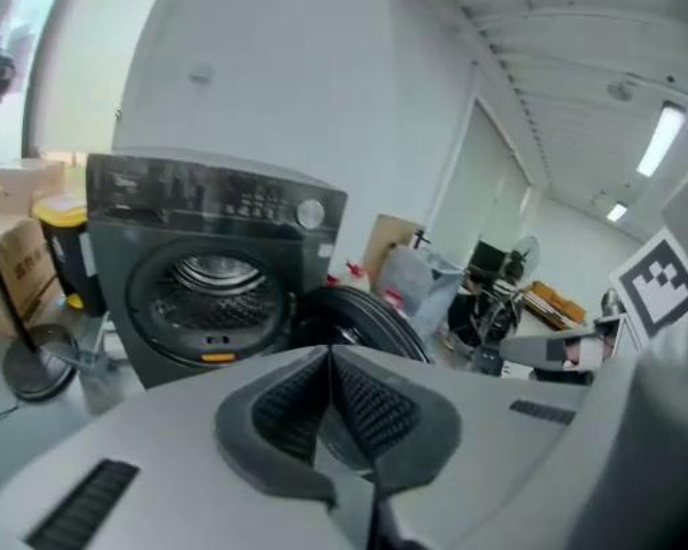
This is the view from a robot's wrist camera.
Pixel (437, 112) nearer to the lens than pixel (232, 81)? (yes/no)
No.

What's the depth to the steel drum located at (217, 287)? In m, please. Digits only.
0.528

